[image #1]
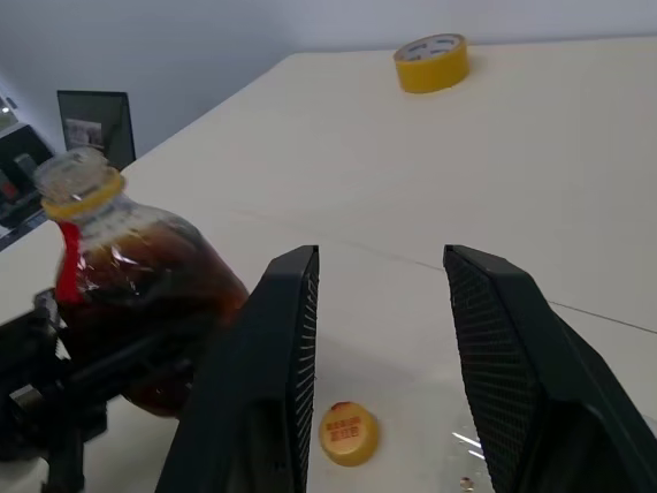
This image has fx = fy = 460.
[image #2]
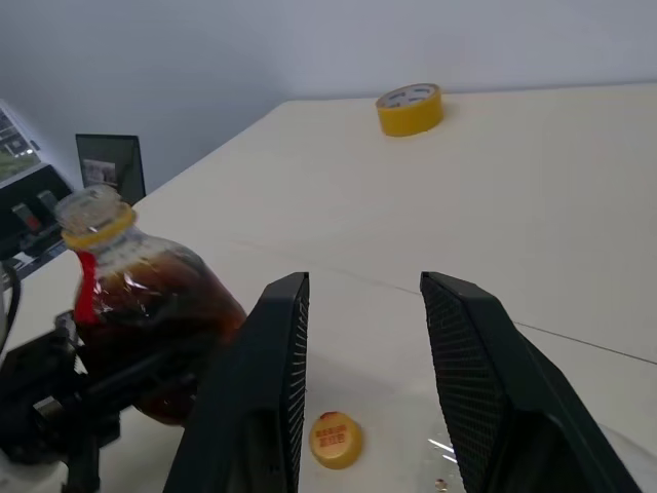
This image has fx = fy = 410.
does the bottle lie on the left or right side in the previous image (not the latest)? left
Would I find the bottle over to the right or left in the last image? left
